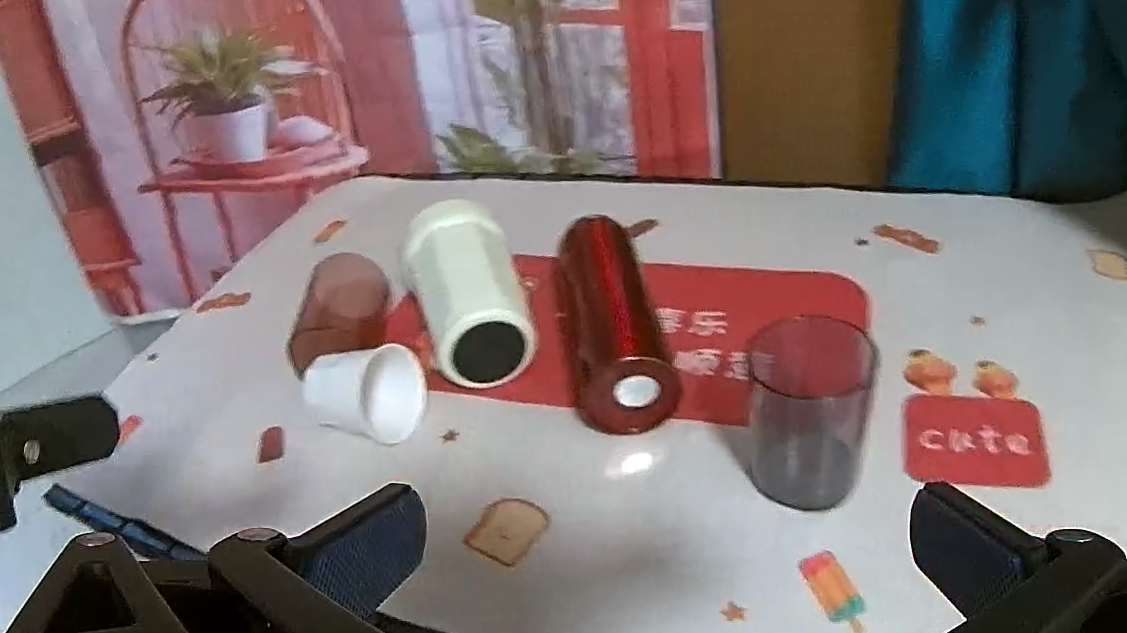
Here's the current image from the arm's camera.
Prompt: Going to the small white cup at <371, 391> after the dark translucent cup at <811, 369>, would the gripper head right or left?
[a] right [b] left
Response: [b] left

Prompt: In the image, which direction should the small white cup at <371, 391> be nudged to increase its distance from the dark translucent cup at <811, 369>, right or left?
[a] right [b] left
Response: [b] left

